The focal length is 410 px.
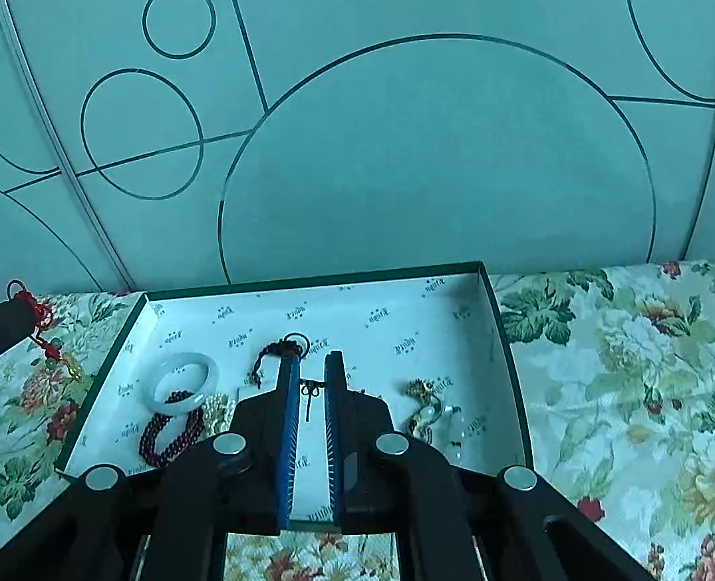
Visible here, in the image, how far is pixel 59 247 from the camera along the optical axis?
0.464 m

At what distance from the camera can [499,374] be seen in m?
0.282

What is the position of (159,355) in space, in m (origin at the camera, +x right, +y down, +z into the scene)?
(-0.188, 0.065, 0.359)

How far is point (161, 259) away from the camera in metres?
0.461

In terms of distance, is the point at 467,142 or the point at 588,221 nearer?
the point at 467,142

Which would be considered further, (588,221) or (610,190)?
(588,221)

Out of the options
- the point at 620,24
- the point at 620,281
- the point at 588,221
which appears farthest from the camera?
the point at 588,221

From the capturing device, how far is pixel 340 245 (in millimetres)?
419

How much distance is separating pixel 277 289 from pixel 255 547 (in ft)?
0.730

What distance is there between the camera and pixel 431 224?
0.394 m

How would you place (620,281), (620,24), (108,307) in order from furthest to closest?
1. (108,307)
2. (620,281)
3. (620,24)

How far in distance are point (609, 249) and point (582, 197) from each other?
0.081 m

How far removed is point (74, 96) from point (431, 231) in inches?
15.73

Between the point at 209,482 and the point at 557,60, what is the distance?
363mm

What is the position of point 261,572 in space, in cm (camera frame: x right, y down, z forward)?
(-5.4, 17.9, 20.8)

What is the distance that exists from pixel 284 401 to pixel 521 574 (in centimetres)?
6.7

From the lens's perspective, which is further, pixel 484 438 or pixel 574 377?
pixel 574 377

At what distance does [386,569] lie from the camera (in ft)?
0.671

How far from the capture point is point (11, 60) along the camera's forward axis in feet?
0.903

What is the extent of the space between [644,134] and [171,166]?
1.556 feet

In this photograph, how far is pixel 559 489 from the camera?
8.69 inches

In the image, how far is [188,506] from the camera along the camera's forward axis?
60mm

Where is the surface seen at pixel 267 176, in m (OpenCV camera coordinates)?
(-0.085, -0.108, 0.374)
